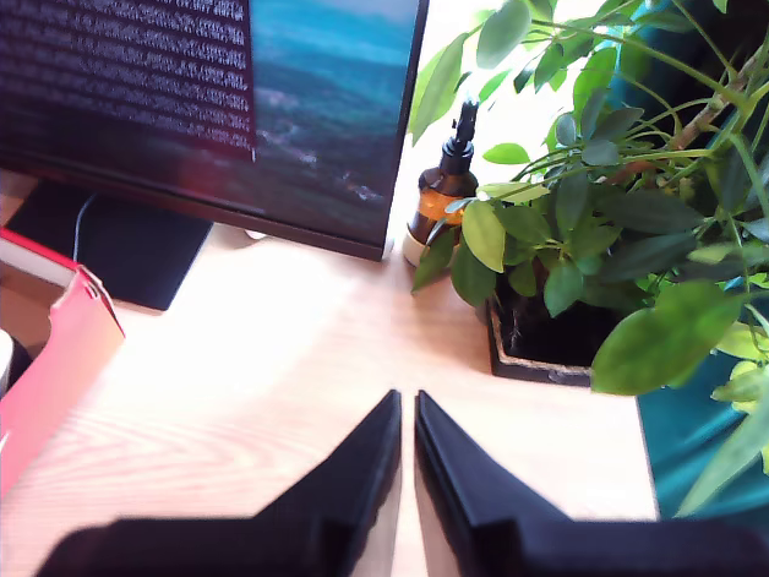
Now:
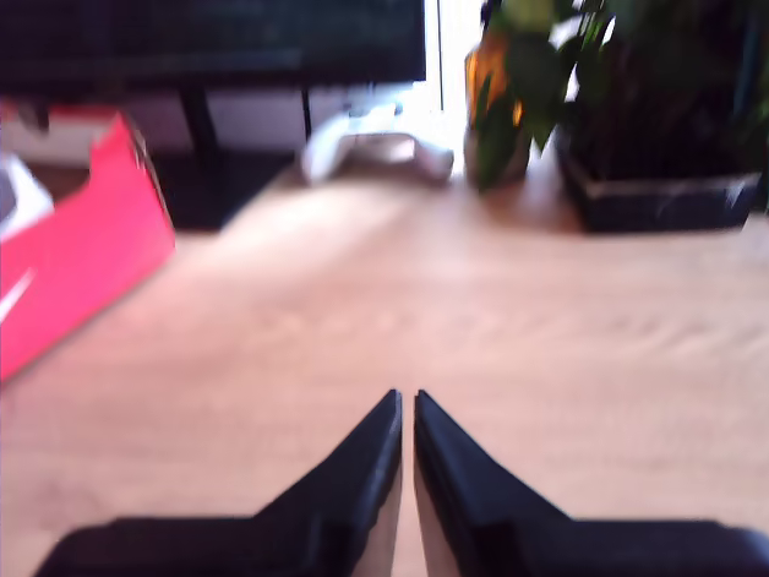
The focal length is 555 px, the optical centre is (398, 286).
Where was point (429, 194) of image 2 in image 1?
[367, 283]
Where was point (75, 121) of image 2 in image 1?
[23, 248]
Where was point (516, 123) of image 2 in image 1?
[455, 252]
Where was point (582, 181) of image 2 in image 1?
[498, 344]
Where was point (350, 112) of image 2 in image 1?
hidden
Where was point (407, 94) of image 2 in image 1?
hidden
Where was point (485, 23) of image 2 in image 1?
[445, 164]
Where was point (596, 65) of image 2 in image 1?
[531, 269]
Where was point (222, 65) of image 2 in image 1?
[181, 191]
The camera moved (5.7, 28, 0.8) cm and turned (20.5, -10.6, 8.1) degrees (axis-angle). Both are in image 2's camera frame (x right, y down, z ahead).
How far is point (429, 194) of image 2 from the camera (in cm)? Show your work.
Same point in image 1: (367, 283)
Lens distortion: small
Corrected for the turn = (367, 283) rotated by (-20.5, 10.6, -8.1) degrees = (487, 488)
Shift in y = 488 - 194 = 294 px
Pixels from centre = 488 - 286 = 202 px
Depth = (focal length · move down - pixels from centre · move ahead) / shift = (555 · 28 - 202 · 0.8) / 294 = (15540 - 161.6) / 294 = 15378.4 / 294 = 52.3 cm
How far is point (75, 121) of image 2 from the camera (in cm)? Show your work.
Same point in image 1: (23, 248)
Lens distortion: small
Corrected for the turn = (23, 248) rotated by (-20.5, 10.6, -8.1) degrees = (154, 490)
Shift in y = 490 - 121 = 369 px
Pixels from centre = 490 - 286 = 204 px
Depth = (focal length · move down - pixels from centre · move ahead) / shift = (555 · 28 - 204 · 0.8) / 369 = (15540 - 163.2) / 369 = 15376.8 / 369 = 41.7 cm
